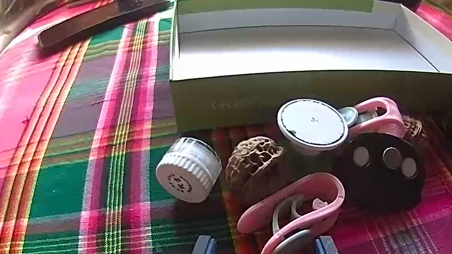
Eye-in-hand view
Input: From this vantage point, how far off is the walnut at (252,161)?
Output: 12.9 centimetres
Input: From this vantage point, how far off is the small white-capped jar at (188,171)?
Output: 12.6 centimetres
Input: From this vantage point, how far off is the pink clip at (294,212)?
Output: 12.6 centimetres
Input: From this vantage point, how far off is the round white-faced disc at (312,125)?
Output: 13.8 centimetres
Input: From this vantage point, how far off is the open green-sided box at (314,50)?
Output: 24.7 centimetres
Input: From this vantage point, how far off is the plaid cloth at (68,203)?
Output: 13.8 centimetres
